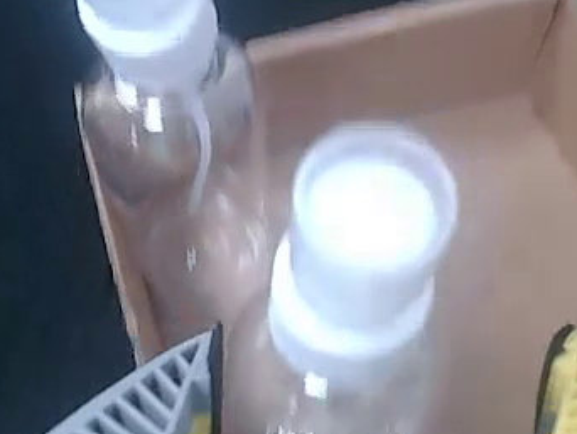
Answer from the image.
- distance from camera to the spot at 29,217?
- About 26.2 centimetres.
- distance from camera to the spot at 27,34?
- About 30.4 centimetres.
- distance from camera to the spot at 110,49?
- About 12.6 centimetres.
- distance from camera to the spot at 71,372?
- About 23.5 centimetres.
